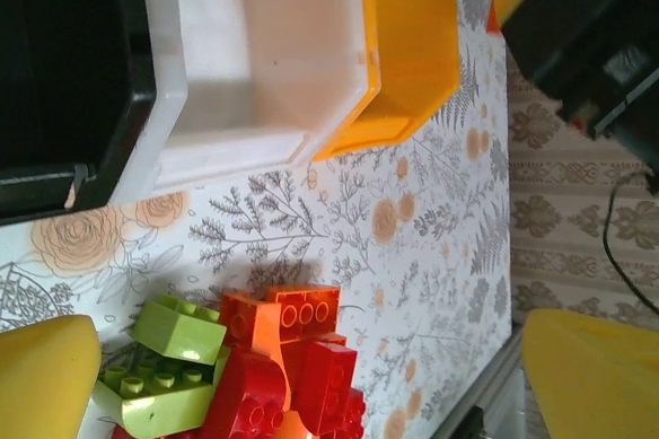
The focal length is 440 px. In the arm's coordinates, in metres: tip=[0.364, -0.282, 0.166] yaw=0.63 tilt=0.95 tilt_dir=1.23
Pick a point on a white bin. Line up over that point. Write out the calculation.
White bin: pixel (264, 25)
Where the gripper would land: (55, 259)
Error right in the picture ≈ 0.107 m
Error up in the picture ≈ 0.124 m
Picture right, in the arm's axes = (cos(yaw), sin(yaw)) = (cos(0.63), sin(0.63)) = (0.808, 0.589)
Picture up, in the arm's axes = (-sin(yaw), cos(yaw)) = (-0.589, 0.808)
Move = error right * picture right + error up * picture up = 0.107 * (0.808, 0.589) + 0.124 * (-0.589, 0.808) = (0.013, 0.163) m
New position = tip + move = (0.364, -0.282) + (0.013, 0.163) = (0.377, -0.119) m
Length of the move = sqrt(0.013^2 + 0.163^2) = 0.164 m
Lined up before moving (within 0.02 m)? 0.164 >= 0.02, so no
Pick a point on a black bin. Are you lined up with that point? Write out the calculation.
Black bin: pixel (27, 35)
Where the gripper would land: (55, 259)
Error right in the picture ≈ -0.013 m
Error up in the picture ≈ 0.094 m
Picture right, in the arm's axes = (cos(yaw), sin(yaw)) = (cos(0.63), sin(0.63)) = (0.808, 0.589)
Picture up, in the arm's axes = (-sin(yaw), cos(yaw)) = (-0.589, 0.808)
Move = error right * picture right + error up * picture up = -0.013 * (0.808, 0.589) + 0.094 * (-0.589, 0.808) = (-0.066, 0.068) m
New position = tip + move = (0.364, -0.282) + (-0.066, 0.068) = (0.298, -0.214) m
Length of the move = sqrt((-0.066)^2 + 0.068^2) = 0.095 m
Lined up (within 0.02 m)? 0.095 >= 0.02, so no
